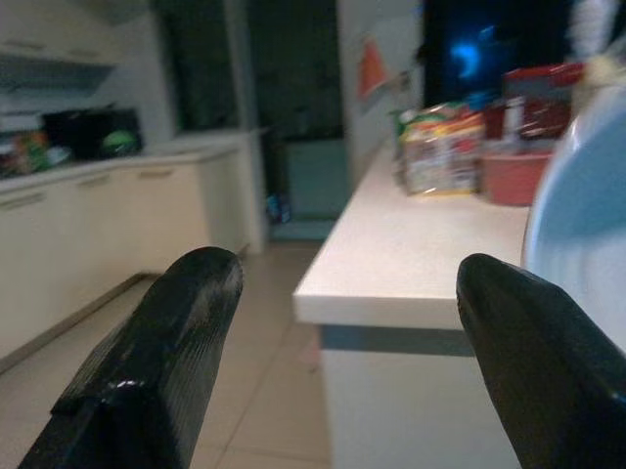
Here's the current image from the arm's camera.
**How far is the surface at x=321, y=305 to the surface at x=426, y=416 in inches?**
5.6 inches

**Calculate the distance from the surface at x=482, y=207 to the surface at x=508, y=104. Use inches.**
8.1 inches

**How far is the surface at x=462, y=239 away from the surface at x=554, y=289 in inches?**
17.5 inches

**Is the camera closer to the surface at x=508, y=104 than to the surface at x=498, y=269?**
no

